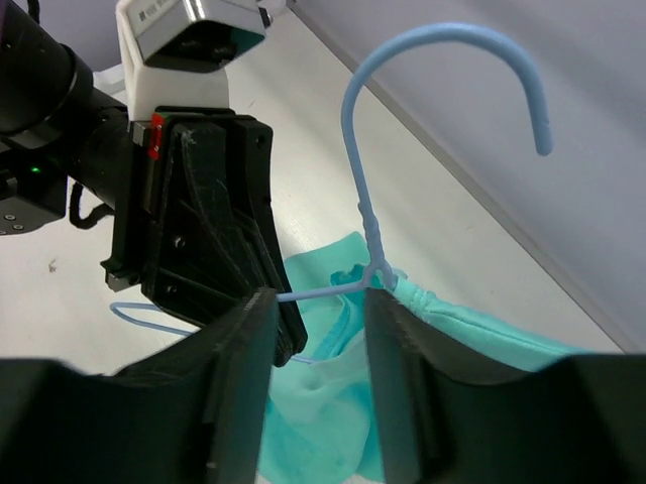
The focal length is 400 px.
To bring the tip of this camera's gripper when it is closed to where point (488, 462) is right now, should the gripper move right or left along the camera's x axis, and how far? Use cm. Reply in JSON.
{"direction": "right", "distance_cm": 2.0}

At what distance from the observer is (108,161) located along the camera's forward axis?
0.21 m

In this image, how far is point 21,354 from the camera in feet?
1.54

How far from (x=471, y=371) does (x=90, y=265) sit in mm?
560

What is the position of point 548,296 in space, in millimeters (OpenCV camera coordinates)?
(330, 82, 568)

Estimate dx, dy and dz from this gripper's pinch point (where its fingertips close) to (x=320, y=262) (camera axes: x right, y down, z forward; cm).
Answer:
(0.1, 1.0, 40.7)

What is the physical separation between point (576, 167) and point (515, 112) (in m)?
0.11

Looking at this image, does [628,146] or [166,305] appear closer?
[166,305]

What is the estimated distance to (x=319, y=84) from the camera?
69.2 cm

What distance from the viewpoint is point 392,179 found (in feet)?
2.05

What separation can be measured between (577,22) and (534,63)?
6.1 cm

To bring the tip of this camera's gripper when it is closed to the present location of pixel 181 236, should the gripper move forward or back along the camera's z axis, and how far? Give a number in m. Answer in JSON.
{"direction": "forward", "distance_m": 0.048}

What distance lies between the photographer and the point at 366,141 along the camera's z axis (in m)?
0.65

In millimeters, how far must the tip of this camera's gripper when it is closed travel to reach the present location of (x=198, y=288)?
82

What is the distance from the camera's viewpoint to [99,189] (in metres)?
0.22

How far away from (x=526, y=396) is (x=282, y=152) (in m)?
0.61

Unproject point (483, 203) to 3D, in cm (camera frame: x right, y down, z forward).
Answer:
(26.0, -5.9, 62.6)

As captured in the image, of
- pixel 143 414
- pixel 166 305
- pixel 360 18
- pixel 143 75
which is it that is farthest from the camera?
pixel 360 18

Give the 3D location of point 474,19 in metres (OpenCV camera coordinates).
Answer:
(0.202, -0.286, 0.510)

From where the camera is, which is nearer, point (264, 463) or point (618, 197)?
point (264, 463)

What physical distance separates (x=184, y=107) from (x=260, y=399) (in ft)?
0.46

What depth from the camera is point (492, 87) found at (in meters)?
0.54

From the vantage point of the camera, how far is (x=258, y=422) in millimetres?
109

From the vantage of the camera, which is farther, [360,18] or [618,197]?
[360,18]

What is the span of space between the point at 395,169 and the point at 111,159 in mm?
489

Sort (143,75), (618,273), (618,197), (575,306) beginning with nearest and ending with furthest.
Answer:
1. (143,75)
2. (618,197)
3. (618,273)
4. (575,306)

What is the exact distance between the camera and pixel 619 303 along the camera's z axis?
1.787ft
